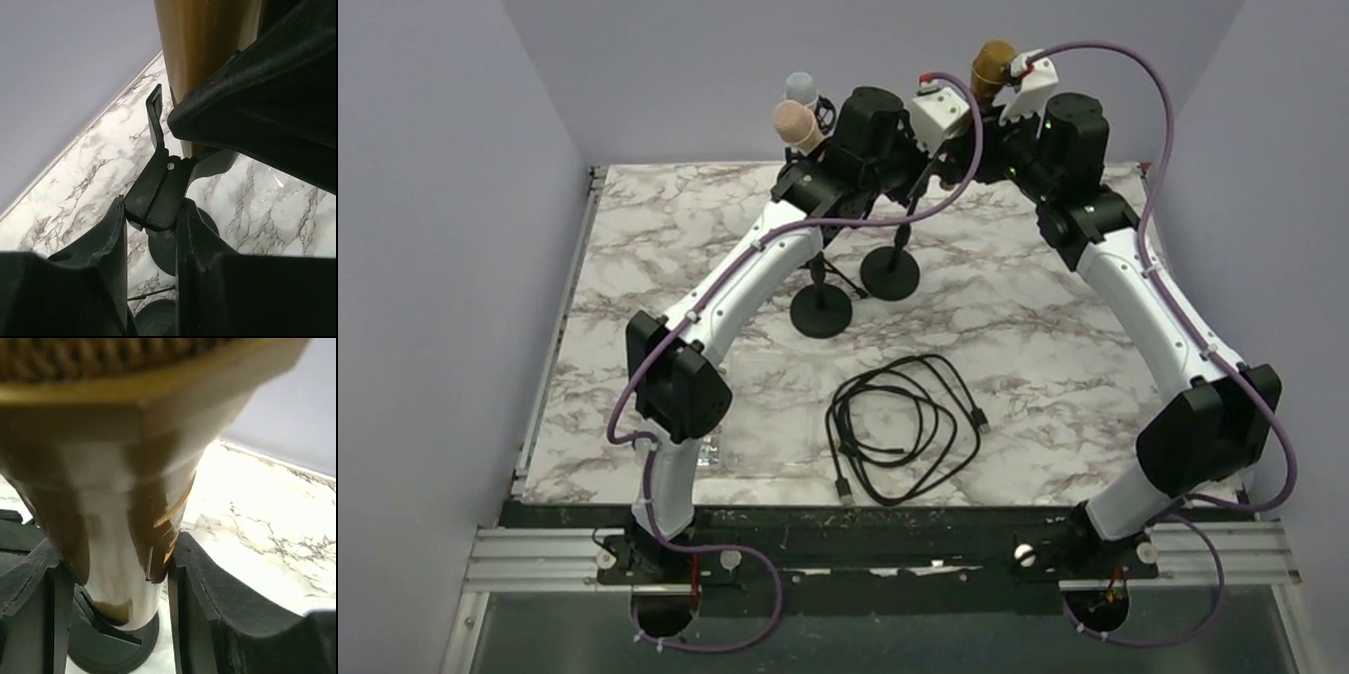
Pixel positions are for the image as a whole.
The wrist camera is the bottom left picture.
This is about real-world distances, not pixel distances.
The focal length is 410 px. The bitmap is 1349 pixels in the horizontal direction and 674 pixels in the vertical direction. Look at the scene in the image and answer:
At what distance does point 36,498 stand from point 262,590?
1.443ft

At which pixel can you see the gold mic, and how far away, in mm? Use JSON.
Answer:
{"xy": [117, 464], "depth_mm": 62}

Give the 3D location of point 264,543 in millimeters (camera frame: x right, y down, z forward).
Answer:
(116, 44, 508)

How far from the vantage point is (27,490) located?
6.9cm

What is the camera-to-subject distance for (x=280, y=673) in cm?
4.7

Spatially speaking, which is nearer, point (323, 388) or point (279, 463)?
point (323, 388)

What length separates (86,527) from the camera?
8.4cm

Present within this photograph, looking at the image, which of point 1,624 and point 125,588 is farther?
point 125,588

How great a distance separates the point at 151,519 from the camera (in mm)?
86

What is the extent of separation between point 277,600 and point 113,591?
0.39 meters

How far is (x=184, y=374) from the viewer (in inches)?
1.96

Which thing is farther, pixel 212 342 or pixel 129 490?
pixel 129 490

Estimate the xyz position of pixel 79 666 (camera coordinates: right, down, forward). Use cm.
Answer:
(-9.4, 17.1, 43.8)

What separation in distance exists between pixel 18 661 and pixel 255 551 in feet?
1.47

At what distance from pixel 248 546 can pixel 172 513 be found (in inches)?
16.88

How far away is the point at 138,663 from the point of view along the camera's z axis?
1.435ft

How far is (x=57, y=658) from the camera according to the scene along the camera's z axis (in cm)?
11.3

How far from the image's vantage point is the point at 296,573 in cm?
48.9
